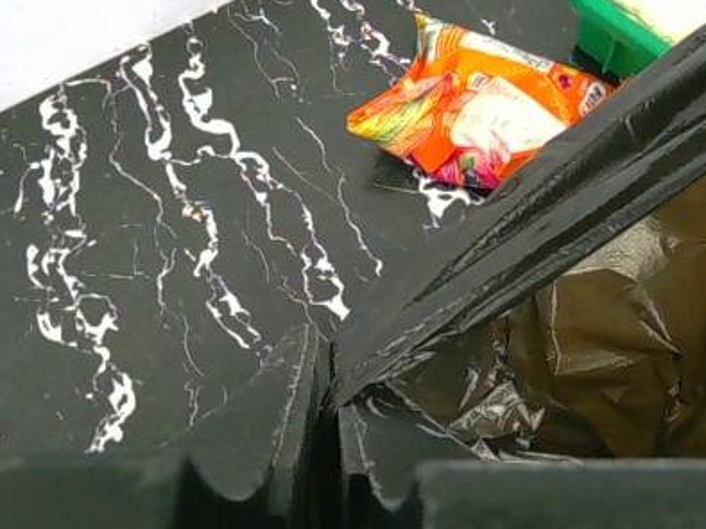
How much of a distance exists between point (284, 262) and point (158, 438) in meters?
0.138

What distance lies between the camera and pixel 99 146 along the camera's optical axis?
1.705ft

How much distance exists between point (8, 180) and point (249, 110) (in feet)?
0.625

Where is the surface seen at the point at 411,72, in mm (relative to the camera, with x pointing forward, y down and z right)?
(488, -134, 40)

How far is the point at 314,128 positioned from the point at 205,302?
0.149 m

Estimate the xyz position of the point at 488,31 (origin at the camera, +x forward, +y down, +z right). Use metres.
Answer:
(0.523, -0.175, 0.101)

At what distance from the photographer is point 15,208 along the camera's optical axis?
50.6 cm

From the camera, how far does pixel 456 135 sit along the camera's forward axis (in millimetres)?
463

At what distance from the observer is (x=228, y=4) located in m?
0.559

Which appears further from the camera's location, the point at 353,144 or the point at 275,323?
the point at 353,144

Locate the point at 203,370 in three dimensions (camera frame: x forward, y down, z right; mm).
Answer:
(447, 68, -96)

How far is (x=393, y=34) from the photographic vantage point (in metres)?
0.530

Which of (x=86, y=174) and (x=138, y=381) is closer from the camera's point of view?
(x=138, y=381)

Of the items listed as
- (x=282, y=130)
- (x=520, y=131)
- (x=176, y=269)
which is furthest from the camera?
(x=282, y=130)

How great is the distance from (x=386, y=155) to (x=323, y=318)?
0.126 metres

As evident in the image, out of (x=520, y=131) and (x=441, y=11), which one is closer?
(x=520, y=131)

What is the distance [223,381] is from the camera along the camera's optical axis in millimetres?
443

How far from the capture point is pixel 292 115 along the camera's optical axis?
0.512 m

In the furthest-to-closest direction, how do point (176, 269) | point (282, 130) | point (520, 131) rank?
point (282, 130) → point (176, 269) → point (520, 131)

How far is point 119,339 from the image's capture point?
46.0 centimetres

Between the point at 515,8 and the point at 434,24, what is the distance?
7.8 centimetres

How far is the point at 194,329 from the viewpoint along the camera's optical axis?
0.458 meters

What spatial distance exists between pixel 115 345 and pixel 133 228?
0.279 feet
